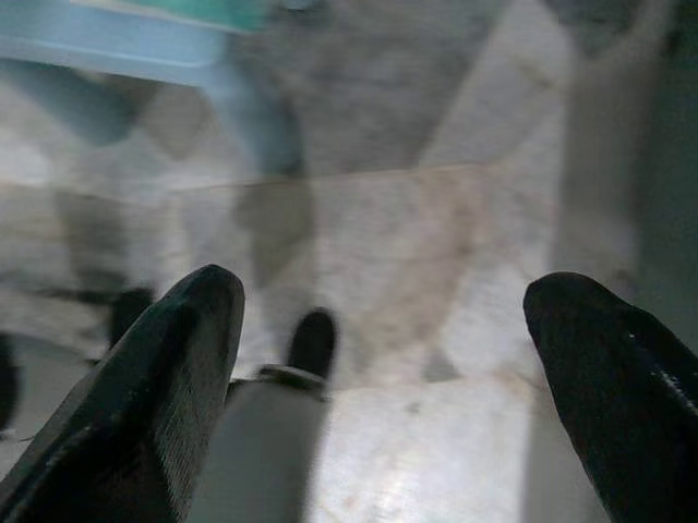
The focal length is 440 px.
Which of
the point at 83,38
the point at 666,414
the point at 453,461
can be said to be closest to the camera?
the point at 666,414

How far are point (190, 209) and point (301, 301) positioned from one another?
0.22 m

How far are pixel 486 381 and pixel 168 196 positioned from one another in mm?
544

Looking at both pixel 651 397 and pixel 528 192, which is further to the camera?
pixel 528 192

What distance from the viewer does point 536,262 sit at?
650 millimetres

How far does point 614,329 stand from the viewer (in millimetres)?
71

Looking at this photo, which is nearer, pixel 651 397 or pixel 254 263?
pixel 651 397

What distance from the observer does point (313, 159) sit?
66.3cm

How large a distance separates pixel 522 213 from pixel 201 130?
49.8 centimetres

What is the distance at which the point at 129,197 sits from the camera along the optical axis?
66.5 cm

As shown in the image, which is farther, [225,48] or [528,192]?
[528,192]

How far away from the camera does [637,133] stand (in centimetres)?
76.6

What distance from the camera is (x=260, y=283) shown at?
65.5cm

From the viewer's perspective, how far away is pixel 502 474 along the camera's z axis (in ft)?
2.08

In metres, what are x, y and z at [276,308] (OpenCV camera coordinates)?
(-0.108, 0.078, 0.653)

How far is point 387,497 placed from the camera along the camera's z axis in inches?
25.05

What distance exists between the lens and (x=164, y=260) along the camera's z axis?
0.66 metres

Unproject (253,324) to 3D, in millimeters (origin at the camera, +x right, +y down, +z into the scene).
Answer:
(-142, 101, 654)

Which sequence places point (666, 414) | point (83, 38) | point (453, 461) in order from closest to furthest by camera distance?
point (666, 414) < point (83, 38) < point (453, 461)

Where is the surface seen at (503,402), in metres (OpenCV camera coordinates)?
(0.222, 0.212, 0.637)

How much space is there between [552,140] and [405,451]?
0.52 metres

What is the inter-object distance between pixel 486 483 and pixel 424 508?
9.6 cm
